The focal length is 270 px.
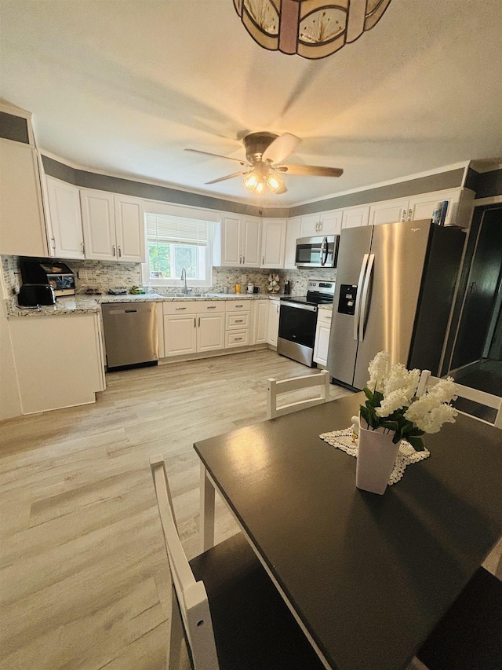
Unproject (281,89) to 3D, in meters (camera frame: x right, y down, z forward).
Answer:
(0.18, -1.49, 1.67)

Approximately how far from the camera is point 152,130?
89.4 inches

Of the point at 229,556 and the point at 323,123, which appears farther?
the point at 323,123

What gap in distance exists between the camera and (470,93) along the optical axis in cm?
162

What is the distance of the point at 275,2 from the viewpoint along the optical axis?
0.86 m

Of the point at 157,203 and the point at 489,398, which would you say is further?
the point at 157,203

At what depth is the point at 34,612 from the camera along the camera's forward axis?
1.11 metres

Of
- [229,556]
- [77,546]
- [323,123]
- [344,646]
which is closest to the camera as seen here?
[344,646]

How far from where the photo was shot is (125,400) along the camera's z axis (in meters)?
2.80

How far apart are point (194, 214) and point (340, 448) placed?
13.1ft

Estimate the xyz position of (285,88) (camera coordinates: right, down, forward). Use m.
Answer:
(0.21, -1.49, 1.65)

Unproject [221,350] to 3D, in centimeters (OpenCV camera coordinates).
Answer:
(-47, 25, 439)

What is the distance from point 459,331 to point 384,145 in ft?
7.16

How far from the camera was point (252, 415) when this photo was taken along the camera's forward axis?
2.62 m

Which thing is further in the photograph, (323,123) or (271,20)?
(323,123)

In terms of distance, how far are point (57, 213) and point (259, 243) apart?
285 cm

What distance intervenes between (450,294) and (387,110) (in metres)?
1.84

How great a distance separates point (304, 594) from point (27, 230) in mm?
2917

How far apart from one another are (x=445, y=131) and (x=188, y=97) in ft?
6.15

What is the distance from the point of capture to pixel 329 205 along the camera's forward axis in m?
3.91

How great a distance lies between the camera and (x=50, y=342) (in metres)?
2.45

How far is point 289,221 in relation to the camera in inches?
180

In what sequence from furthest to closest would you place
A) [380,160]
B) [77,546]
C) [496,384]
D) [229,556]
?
[496,384] > [380,160] > [77,546] > [229,556]
